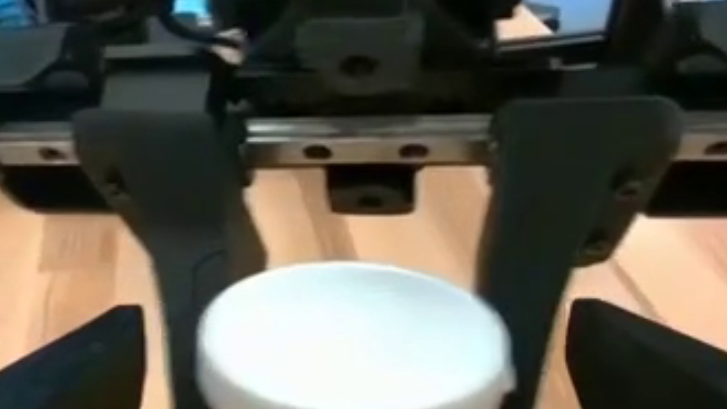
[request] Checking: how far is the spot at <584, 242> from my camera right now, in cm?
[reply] It's roughly 12.9 cm from the lens.
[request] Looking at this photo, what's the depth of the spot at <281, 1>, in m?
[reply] Close to 0.139 m.
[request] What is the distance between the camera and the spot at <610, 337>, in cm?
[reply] Looks like 9.7 cm.
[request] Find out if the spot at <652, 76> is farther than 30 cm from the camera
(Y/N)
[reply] N
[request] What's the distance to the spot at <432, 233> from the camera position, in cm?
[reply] About 41.2 cm from the camera.
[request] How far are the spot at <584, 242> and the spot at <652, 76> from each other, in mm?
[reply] Approximately 40 mm.
